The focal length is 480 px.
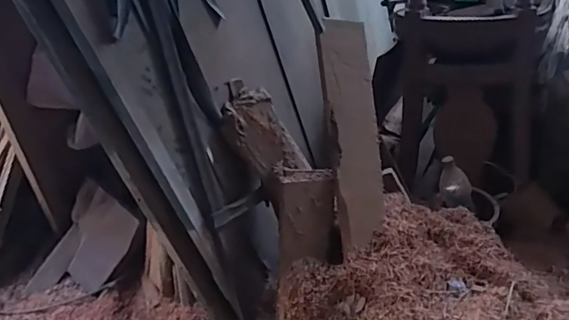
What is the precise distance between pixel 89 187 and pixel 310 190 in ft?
2.504

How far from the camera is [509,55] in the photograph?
135.0 cm

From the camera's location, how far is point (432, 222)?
3.818ft

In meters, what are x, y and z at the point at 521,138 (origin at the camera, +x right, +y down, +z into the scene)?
(0.769, -0.072, 1.454)

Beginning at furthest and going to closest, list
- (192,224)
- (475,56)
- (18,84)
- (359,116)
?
1. (475,56)
2. (18,84)
3. (359,116)
4. (192,224)

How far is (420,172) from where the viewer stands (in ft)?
5.763

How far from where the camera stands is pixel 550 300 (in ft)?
3.198

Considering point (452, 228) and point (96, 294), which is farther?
point (96, 294)

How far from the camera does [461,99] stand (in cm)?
146.3

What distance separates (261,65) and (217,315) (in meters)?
0.586

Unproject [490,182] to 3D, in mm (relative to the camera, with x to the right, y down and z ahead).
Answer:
(641, 70, 1407)

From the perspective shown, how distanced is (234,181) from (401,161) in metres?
0.793

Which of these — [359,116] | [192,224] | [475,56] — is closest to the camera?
[192,224]

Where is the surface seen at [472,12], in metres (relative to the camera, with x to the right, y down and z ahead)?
(0.577, -0.456, 1.404)

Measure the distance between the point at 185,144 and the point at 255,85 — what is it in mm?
270

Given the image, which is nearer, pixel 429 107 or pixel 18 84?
pixel 18 84

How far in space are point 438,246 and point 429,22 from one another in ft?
2.276

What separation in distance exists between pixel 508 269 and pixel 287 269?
1.690 feet

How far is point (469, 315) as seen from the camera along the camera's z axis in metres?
0.907

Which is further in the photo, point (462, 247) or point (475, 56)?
point (475, 56)

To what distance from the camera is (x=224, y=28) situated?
101.7 cm

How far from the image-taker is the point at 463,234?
113.1 centimetres

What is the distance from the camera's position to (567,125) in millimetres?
1371
